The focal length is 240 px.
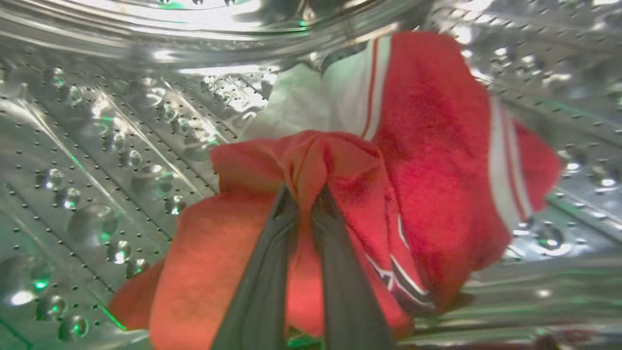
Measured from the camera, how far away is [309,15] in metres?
0.233

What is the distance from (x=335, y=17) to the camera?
23.5 cm
